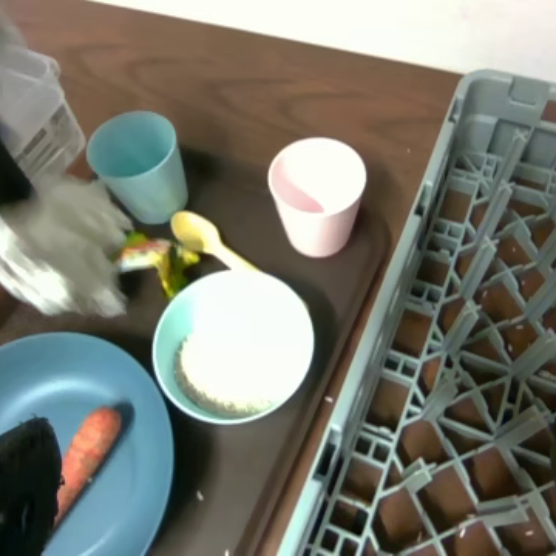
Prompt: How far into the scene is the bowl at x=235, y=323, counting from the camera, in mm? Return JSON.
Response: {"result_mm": 418}

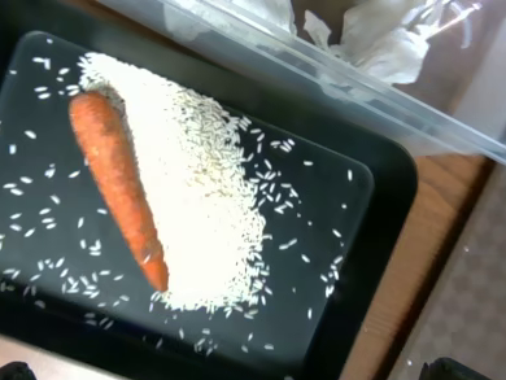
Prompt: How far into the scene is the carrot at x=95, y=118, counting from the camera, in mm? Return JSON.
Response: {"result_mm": 244}

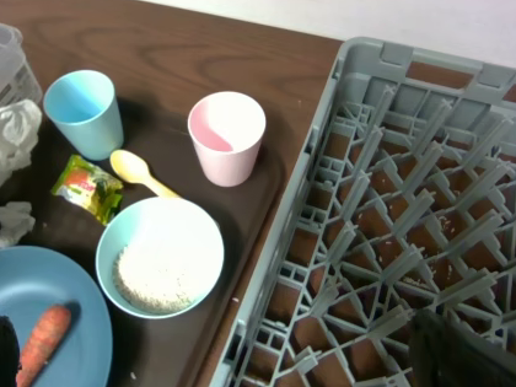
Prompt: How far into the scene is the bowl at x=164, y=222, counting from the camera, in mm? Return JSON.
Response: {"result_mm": 412}

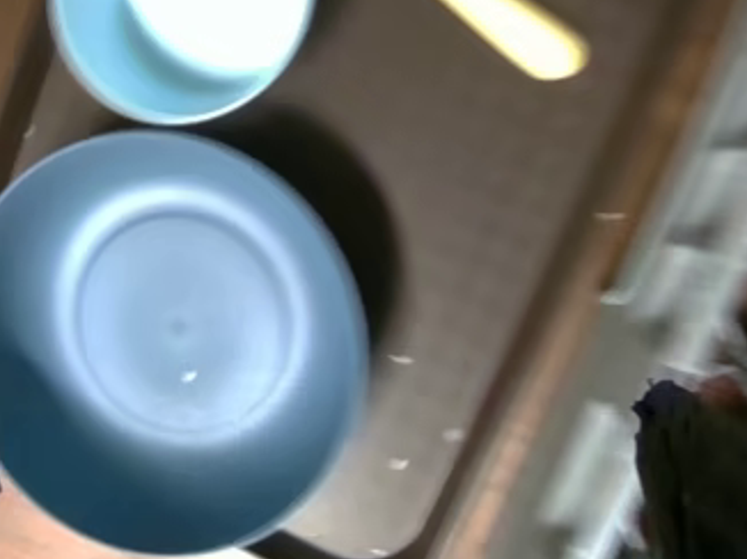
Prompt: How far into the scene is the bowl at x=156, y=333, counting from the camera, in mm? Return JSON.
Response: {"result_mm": 393}

